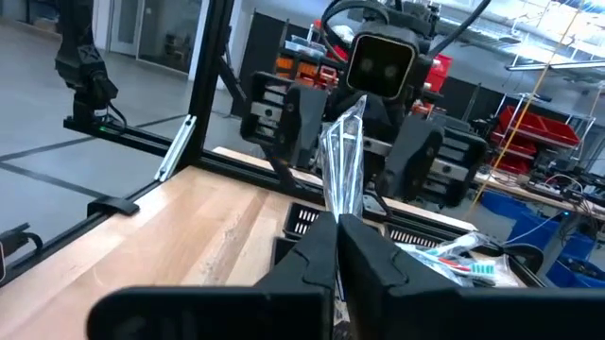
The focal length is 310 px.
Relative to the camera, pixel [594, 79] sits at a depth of 4.34 m.
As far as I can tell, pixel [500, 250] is 0.67 m from the camera.
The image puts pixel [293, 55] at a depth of 2.43 m.
